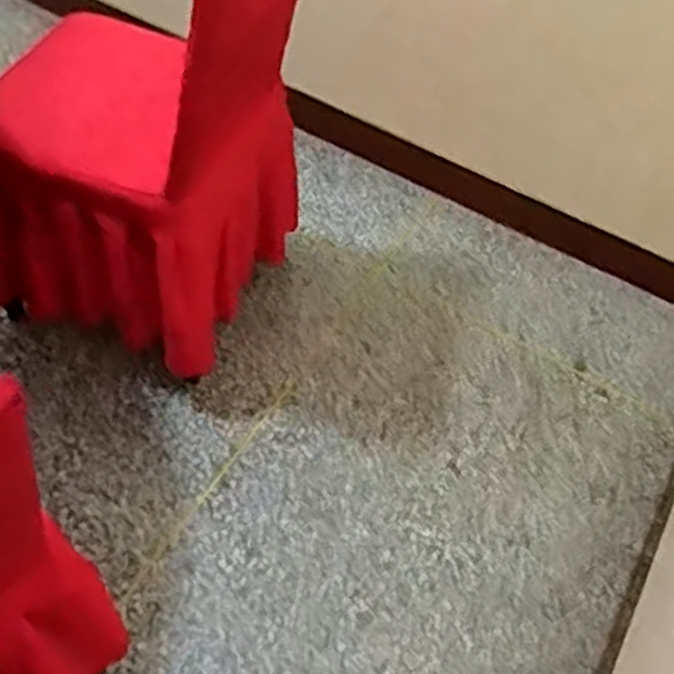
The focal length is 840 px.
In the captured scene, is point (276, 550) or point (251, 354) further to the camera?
point (251, 354)

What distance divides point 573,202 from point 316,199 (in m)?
0.599

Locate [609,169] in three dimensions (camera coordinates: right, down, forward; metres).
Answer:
(0.610, -0.375, 1.844)

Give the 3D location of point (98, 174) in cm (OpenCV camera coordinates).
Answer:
(-38.4, -26.2, 135.6)

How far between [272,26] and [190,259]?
38.0cm

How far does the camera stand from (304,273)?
72.09 inches

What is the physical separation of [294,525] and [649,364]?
81.3cm

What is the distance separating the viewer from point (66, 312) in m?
1.656

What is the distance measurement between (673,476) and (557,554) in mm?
280

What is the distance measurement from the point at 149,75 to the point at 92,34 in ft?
0.464

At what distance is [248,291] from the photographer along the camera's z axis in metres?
1.783

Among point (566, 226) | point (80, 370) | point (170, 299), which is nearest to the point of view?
point (170, 299)

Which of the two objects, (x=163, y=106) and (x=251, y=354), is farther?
(x=251, y=354)

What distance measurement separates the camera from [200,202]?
4.166 ft

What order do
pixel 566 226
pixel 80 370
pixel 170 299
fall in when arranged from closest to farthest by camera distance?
pixel 170 299, pixel 80 370, pixel 566 226

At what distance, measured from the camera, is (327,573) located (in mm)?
1431

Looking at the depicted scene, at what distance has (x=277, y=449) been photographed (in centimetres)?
156.8

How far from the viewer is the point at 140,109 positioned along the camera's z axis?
1.362 m

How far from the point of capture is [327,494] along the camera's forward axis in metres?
1.523

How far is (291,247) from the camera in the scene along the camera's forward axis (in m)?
1.863

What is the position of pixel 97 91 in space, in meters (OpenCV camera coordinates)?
(-0.391, -0.403, 1.371)

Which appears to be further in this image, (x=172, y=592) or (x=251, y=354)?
(x=251, y=354)

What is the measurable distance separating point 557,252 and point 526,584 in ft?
2.714
